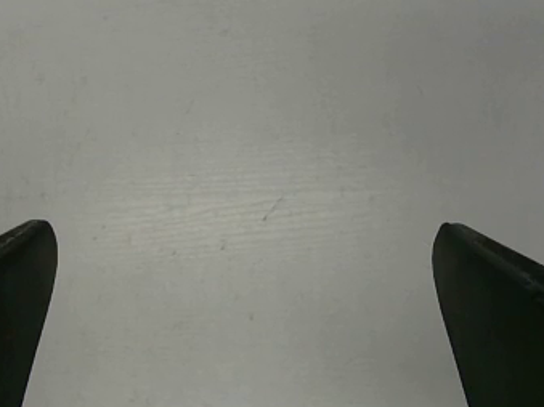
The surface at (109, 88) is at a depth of 47.5 cm.
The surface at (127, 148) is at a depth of 46.9 cm.
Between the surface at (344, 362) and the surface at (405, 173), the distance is 13.3 cm.
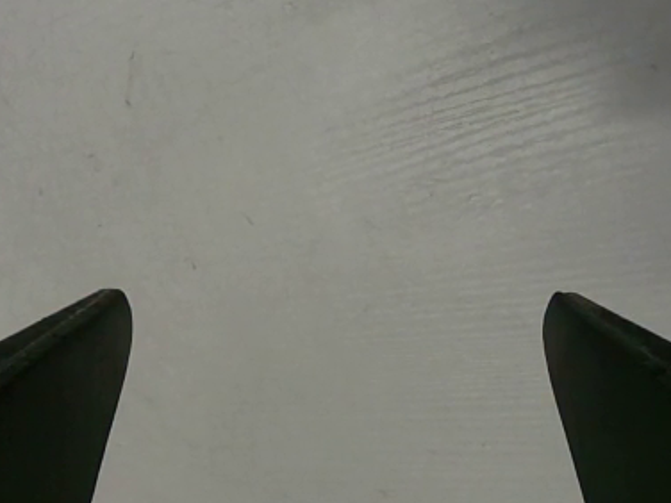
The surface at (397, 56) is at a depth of 19.2 cm.
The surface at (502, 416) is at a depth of 25.9 cm.
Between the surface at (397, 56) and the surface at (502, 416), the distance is 13.9 cm.
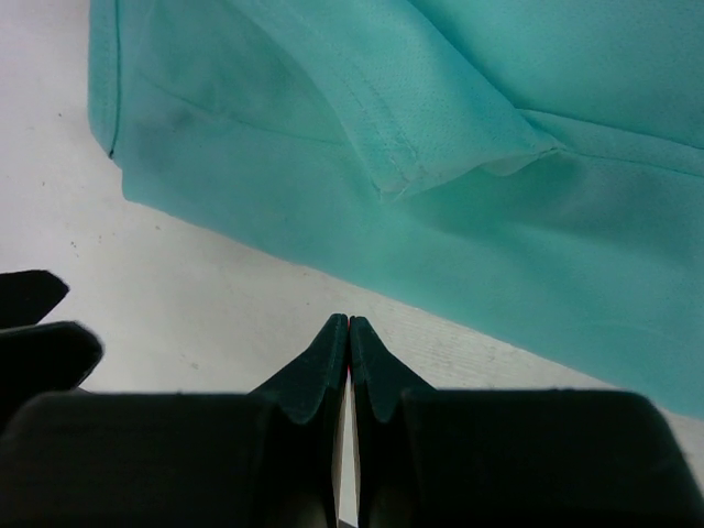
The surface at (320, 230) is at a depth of 21.4 cm.
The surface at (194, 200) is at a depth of 23.7 cm.
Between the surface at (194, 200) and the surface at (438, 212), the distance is 13.5 cm.
